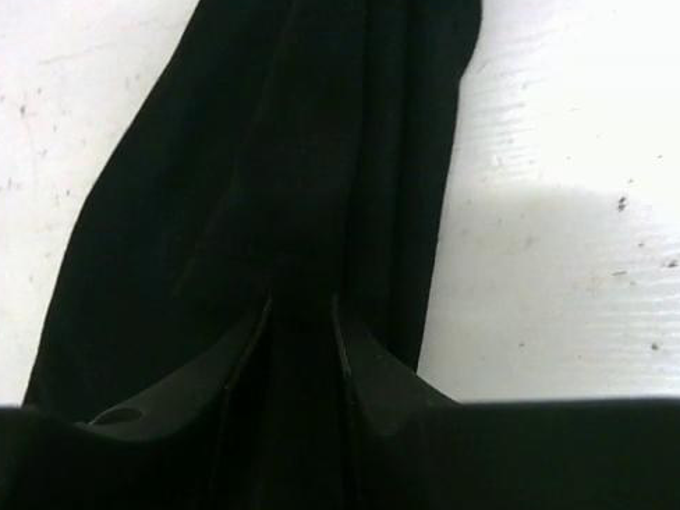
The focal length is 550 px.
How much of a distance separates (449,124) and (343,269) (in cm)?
5.3

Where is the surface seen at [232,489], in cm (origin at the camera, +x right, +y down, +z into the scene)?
(-1.9, 4.1, 9.6)

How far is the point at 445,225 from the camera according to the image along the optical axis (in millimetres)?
169

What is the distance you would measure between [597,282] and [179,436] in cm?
13.0

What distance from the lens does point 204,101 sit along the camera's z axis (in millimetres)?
181

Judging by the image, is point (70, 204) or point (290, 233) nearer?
point (290, 233)

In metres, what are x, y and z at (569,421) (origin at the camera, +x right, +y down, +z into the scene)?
(0.014, 0.010, 0.034)

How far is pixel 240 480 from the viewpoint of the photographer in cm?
10.5

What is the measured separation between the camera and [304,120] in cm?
16.3

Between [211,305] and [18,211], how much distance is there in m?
0.119

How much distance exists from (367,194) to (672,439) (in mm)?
133

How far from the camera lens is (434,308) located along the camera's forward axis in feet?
0.568

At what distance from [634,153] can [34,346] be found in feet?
0.806

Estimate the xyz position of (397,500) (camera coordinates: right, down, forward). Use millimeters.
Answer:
(5, 23, 53)

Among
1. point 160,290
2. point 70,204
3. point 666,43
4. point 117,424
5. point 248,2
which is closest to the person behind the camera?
point 117,424

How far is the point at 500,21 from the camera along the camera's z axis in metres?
0.157

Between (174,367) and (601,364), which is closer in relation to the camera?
(601,364)

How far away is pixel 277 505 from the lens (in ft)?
0.604

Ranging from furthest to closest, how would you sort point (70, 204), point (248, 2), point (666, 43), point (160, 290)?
1. point (70, 204)
2. point (160, 290)
3. point (248, 2)
4. point (666, 43)

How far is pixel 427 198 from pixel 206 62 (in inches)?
3.38

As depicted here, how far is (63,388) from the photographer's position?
0.212 metres

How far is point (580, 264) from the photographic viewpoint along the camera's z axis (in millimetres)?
157

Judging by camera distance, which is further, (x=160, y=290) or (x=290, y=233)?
(x=160, y=290)
